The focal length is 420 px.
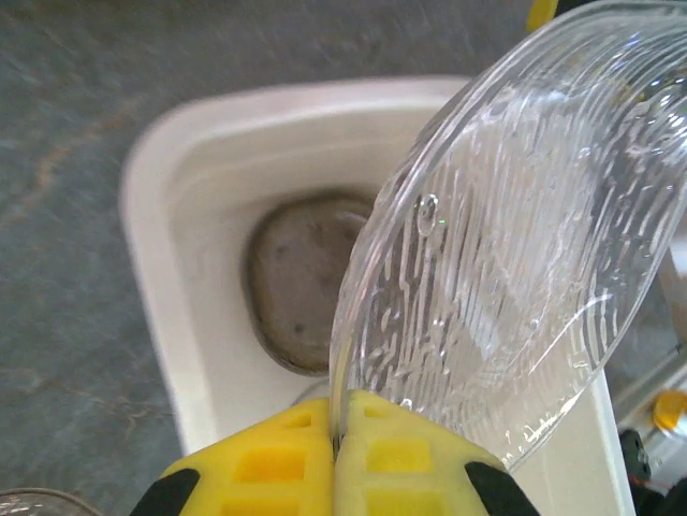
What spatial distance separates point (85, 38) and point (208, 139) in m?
0.22

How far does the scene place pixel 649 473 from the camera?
54.8cm

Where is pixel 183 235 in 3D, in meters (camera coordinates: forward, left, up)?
(0.323, 0.119, 0.018)

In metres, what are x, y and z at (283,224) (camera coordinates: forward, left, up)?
(0.339, 0.044, 0.028)

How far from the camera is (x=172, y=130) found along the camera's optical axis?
0.522 feet

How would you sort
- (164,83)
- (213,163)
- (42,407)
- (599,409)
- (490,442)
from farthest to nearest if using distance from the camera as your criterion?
(164,83)
(42,407)
(599,409)
(213,163)
(490,442)

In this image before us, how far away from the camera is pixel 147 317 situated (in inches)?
12.22

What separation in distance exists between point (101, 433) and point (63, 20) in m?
0.29

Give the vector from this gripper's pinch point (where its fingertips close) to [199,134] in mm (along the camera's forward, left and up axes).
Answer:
(70, 55, 83)

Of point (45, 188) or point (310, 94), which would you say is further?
point (45, 188)

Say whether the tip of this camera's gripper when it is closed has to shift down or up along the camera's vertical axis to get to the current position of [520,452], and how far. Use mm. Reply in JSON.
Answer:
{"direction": "down", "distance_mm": 49}

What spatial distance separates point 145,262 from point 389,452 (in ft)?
0.38

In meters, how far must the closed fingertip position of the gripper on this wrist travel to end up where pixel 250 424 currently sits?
0.27

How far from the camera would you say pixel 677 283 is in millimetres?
597

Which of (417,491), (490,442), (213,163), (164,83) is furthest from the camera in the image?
(164,83)

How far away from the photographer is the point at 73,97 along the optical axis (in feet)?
0.98

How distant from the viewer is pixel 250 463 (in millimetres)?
69

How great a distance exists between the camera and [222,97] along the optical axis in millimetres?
345

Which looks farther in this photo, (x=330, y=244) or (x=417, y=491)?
(x=330, y=244)

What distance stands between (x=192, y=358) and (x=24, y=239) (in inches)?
8.21

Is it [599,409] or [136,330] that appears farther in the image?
[136,330]

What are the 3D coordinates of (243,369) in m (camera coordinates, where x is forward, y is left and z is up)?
(0.337, 0.076, -0.088)

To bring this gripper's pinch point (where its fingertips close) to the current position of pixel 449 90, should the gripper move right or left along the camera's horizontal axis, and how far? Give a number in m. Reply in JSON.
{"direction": "right", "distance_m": 0.056}

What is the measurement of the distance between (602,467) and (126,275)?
34.1 cm

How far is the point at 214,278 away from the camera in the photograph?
33.1 cm

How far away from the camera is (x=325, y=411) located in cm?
8.2

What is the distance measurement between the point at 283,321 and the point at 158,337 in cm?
19.4
